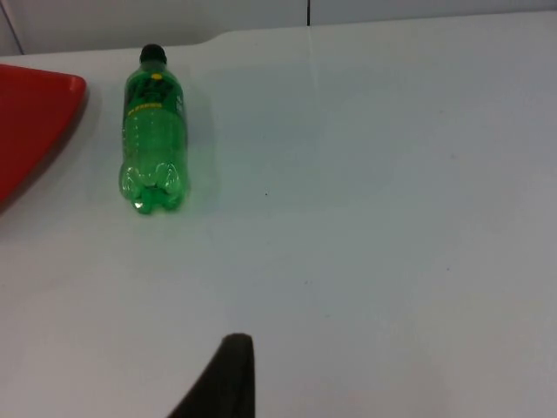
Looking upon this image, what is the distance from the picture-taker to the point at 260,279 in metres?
0.462

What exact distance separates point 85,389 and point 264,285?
16.1 cm

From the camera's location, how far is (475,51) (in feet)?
2.212

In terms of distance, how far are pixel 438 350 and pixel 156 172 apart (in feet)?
0.943

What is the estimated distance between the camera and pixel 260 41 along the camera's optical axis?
27.93 inches

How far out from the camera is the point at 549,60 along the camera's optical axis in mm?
656

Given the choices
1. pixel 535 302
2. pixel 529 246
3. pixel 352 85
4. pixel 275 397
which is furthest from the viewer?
pixel 352 85

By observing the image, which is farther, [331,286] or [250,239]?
[250,239]

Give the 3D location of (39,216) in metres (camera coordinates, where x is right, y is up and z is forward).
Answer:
(-0.231, 0.008, 0.521)

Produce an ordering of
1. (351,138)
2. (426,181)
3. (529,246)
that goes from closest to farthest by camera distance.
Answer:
(529,246) < (426,181) < (351,138)

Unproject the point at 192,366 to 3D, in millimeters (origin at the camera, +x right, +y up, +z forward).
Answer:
(-66, -110, 412)

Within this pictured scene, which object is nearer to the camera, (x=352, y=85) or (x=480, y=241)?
(x=480, y=241)

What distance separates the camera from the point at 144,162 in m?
0.494

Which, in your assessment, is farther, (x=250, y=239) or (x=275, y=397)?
(x=250, y=239)

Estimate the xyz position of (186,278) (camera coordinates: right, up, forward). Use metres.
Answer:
(-0.080, -0.047, 0.466)

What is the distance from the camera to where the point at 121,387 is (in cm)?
40.4

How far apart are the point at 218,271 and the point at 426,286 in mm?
179

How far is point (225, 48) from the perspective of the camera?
0.702m

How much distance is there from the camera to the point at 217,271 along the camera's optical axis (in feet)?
1.541

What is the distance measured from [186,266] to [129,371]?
0.338 feet

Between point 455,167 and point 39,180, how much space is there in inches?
16.81

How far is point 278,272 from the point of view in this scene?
0.466 m

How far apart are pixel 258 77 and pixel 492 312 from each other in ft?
1.290
